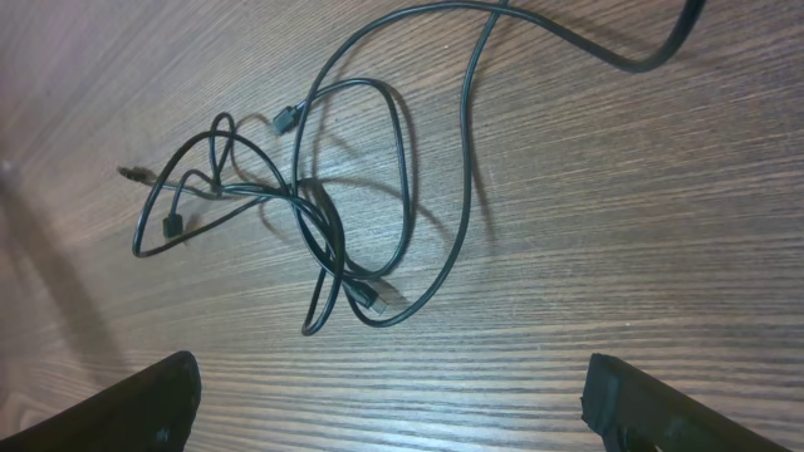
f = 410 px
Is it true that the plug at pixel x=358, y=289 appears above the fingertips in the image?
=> yes
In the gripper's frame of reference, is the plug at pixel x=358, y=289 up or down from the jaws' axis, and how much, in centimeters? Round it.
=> 6 cm down
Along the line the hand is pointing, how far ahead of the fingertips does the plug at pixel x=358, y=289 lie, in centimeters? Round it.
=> 12 cm
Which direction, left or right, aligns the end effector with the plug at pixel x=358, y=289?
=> left
